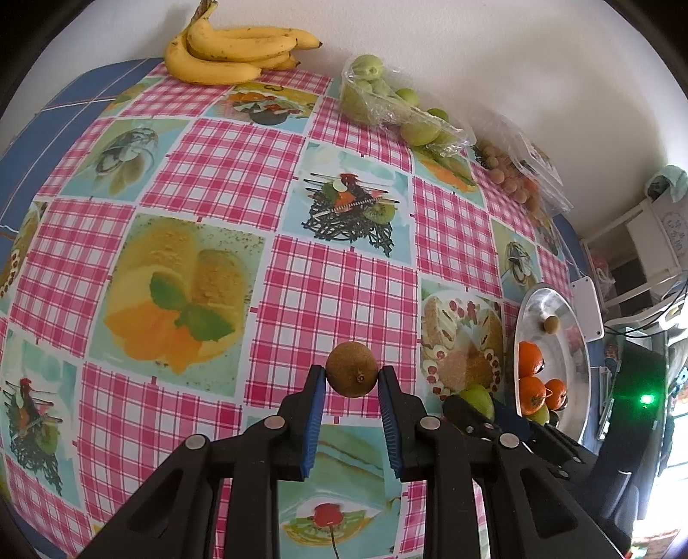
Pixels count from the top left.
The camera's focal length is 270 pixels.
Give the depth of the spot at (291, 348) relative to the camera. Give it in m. Approximately 0.165m.
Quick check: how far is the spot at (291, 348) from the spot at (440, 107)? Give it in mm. Approximately 395mm.
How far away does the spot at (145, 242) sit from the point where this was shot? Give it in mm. Approximately 146mm.
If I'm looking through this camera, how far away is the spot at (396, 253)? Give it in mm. Approximately 220mm.
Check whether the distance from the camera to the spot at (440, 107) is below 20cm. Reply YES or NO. NO.
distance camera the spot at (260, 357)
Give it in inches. Approximately 6.1in.
